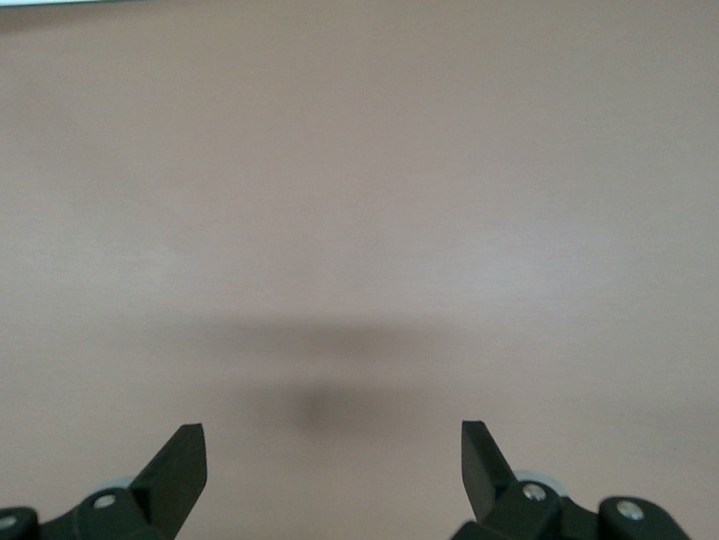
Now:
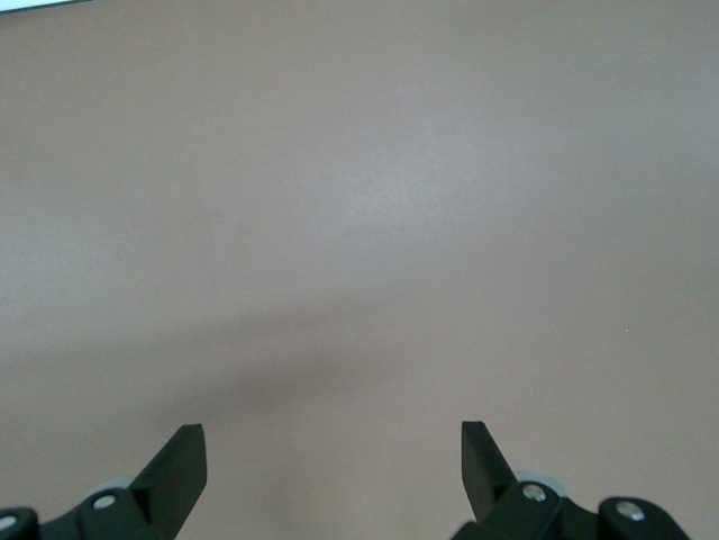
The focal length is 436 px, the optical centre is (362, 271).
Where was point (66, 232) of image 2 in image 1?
[118, 285]
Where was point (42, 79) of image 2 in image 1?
[151, 78]
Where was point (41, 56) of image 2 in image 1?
[159, 50]
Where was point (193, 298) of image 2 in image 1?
[260, 432]
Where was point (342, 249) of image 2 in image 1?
[517, 421]
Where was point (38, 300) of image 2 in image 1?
[56, 370]
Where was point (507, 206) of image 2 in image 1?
out of view
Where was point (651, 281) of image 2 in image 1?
out of view
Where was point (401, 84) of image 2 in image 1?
[684, 171]
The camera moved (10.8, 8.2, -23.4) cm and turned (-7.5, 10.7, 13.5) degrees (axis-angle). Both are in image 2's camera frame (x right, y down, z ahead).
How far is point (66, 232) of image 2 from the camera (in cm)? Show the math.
Same point in image 1: (118, 285)
Lens distortion: small
Corrected for the turn = (118, 285) rotated by (7.5, -10.7, -13.5) degrees = (4, 301)
Parallax in y = 301 - 232 = 69 px
Pixels from centre = 301 - 271 = 30 px
Depth = (focal length × move down - pixels from centre × move ahead) / parallax = (436 × 8.2 - 30 × (-23.4)) / 69 = (3575.2 - (-702)) / 69 = 4277.2 / 69 = 62.0 cm
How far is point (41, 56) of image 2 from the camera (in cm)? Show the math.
Same point in image 1: (159, 50)
Lens distortion: small
Corrected for the turn = (159, 50) rotated by (7.5, -10.7, -13.5) degrees = (-39, 15)
Parallax in x = -39 - 41 = -80 px
Pixels from centre = -39 - 362 = -401 px
Depth = (focal length × move right - pixels from centre × move ahead) / parallax = (436 × 10.8 - (-401) × (-23.4)) / (-80) = (4708.8 - 9383.4) / (-80) = -4674.6 / (-80) = 58.4 cm
